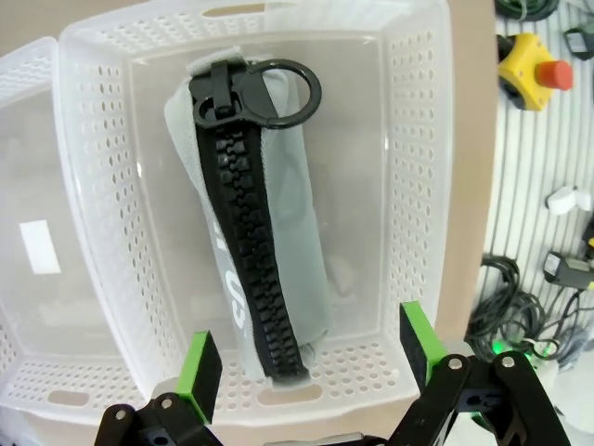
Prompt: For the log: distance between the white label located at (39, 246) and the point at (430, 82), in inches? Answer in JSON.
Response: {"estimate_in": 12.9}

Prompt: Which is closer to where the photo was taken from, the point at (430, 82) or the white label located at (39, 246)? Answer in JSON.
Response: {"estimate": "point at (430, 82)"}

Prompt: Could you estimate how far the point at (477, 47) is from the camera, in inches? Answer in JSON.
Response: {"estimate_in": 8.7}

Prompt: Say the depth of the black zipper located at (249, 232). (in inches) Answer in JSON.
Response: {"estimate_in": 5.9}

